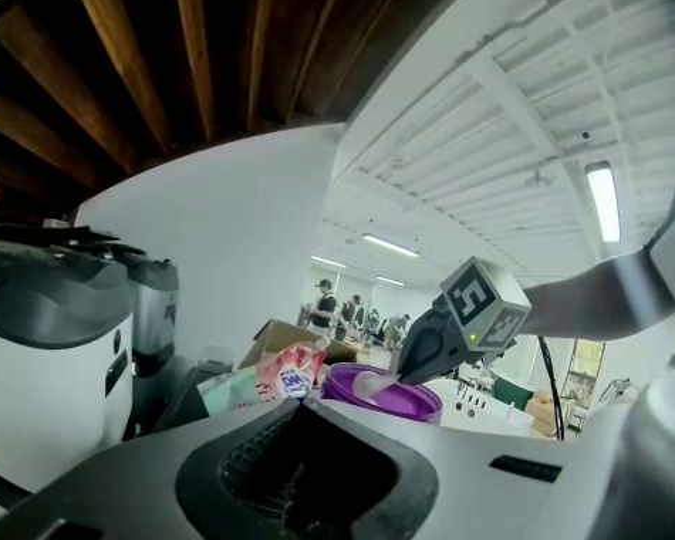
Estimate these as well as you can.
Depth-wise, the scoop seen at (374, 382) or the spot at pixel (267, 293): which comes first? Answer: scoop seen at (374, 382)
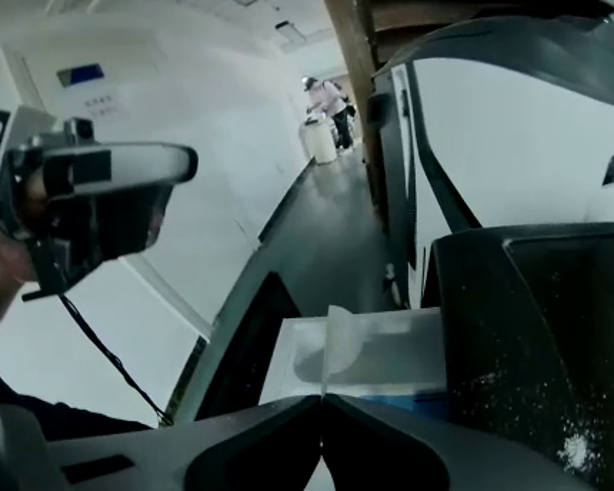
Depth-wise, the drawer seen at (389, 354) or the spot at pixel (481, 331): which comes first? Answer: spot at pixel (481, 331)
